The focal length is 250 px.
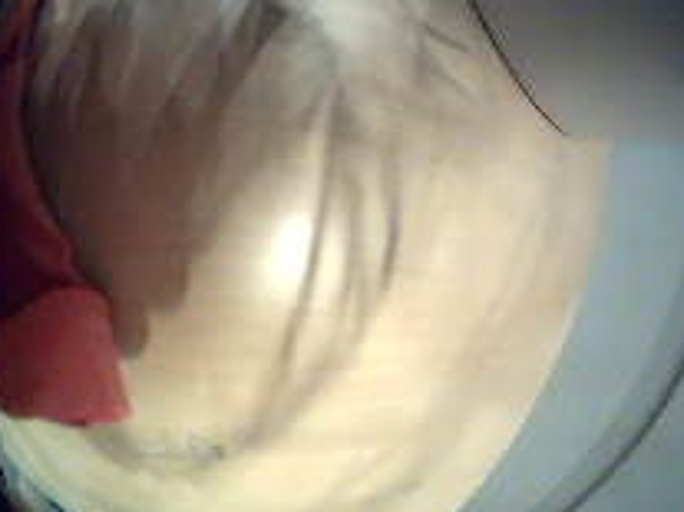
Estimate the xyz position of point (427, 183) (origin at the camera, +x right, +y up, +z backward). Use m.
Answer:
(0.031, 0.027, -0.086)

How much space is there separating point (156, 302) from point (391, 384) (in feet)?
0.34

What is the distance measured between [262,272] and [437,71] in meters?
0.10

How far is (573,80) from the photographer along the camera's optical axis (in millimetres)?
56

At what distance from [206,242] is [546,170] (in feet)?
0.52

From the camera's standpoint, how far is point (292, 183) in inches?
2.96

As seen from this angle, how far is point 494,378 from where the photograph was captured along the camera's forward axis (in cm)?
13.3

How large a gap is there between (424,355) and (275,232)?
86 mm

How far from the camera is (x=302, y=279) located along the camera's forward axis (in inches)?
3.33

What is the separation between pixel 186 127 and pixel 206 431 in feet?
0.40

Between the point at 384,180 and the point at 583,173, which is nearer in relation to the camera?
the point at 384,180

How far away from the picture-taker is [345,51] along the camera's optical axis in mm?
66

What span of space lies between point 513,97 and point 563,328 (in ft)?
0.59

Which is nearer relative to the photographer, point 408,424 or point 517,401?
point 408,424

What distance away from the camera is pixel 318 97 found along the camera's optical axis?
69 millimetres

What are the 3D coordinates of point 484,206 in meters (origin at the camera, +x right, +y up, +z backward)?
(0.061, 0.021, -0.095)

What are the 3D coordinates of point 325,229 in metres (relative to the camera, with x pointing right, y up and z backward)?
(-0.006, 0.009, -0.082)

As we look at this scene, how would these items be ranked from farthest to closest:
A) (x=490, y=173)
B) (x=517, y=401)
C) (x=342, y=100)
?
(x=517, y=401)
(x=490, y=173)
(x=342, y=100)

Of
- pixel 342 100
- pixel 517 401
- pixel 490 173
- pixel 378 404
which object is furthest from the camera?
pixel 517 401

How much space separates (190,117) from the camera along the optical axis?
62 millimetres

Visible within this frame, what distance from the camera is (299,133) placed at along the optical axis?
0.233ft

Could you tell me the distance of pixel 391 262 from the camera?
91mm

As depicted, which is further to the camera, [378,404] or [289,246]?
[378,404]
